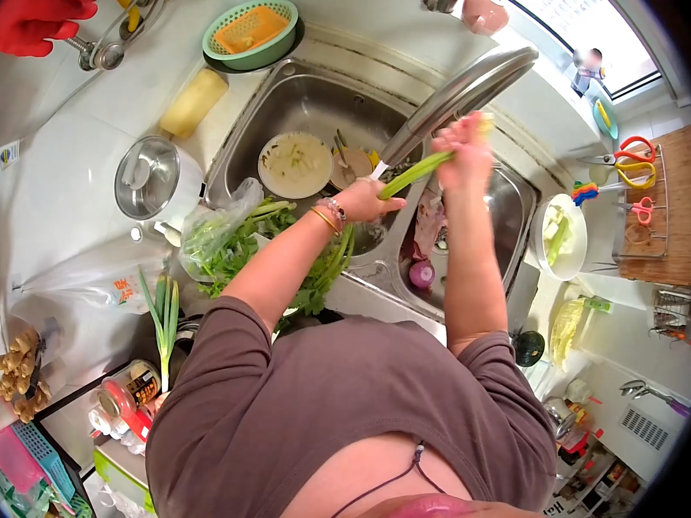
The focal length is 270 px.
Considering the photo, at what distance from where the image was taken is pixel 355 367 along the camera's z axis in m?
0.252

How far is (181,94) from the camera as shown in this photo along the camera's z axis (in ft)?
1.385

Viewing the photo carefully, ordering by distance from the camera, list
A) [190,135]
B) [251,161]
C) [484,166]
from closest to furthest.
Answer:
[484,166] → [190,135] → [251,161]

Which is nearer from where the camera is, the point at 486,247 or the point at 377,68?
the point at 486,247

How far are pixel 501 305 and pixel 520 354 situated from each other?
348 millimetres

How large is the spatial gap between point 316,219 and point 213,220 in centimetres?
24.1

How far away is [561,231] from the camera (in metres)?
0.506

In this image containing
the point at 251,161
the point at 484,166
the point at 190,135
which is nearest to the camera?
the point at 484,166

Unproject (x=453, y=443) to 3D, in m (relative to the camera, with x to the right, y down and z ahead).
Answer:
(0.095, 0.153, 0.168)

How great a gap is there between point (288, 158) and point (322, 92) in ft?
0.821

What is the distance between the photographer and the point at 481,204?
30.8 cm

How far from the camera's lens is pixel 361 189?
40.0 cm

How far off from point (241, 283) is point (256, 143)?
0.439 m

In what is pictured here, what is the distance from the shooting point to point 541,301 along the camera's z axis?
0.580 m

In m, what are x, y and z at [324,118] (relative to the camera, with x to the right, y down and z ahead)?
(-0.051, -0.408, 0.695)

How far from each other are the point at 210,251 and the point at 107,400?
0.501 meters

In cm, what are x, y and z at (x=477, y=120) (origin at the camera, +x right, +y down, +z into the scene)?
(17.8, -17.7, 28.3)

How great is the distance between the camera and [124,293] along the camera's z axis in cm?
44.5

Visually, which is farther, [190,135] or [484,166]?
[190,135]

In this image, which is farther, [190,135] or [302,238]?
[190,135]

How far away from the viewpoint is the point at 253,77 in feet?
1.623

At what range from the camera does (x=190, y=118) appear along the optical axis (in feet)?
1.477

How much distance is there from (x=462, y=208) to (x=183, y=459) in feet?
1.271
